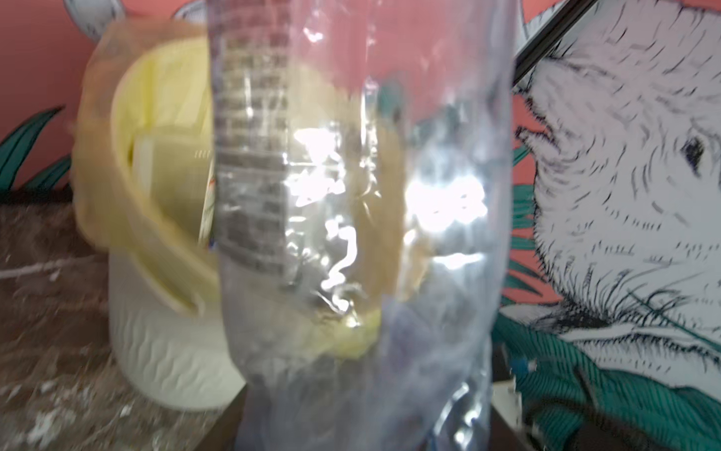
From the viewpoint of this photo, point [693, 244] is 552 mm away.
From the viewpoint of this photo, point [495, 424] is 77 mm away.
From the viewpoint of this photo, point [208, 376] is 289 mm away.
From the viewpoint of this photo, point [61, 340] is 360 mm away.
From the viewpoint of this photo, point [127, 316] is 270 mm away.
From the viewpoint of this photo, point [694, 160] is 539 mm away.
